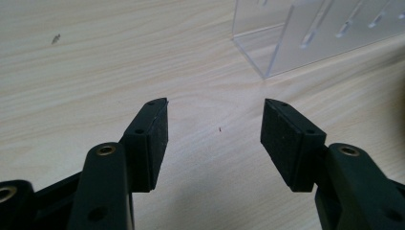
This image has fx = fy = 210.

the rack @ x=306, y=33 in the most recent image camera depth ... 15.4 cm
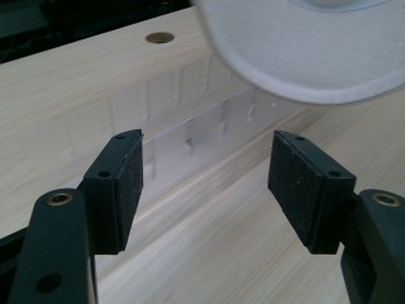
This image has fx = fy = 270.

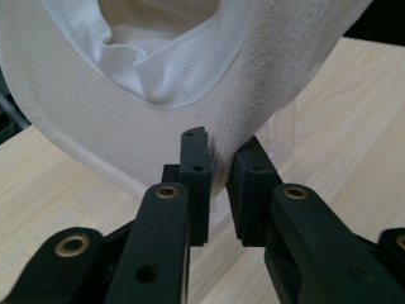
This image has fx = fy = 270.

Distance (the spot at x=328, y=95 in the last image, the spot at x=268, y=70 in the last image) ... 28.7 cm
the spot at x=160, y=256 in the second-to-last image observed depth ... 20.1 cm
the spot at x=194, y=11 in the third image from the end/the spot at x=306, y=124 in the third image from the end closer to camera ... The spot at x=306, y=124 in the third image from the end
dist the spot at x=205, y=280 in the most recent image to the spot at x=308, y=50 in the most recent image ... 18.9 cm
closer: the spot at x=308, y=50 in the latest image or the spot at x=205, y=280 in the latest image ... The spot at x=308, y=50 in the latest image
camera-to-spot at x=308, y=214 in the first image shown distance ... 12.4 cm
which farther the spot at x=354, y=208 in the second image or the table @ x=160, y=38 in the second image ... The table @ x=160, y=38 in the second image
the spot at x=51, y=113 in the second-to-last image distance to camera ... 31.4 cm
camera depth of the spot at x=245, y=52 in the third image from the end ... 20.7 cm
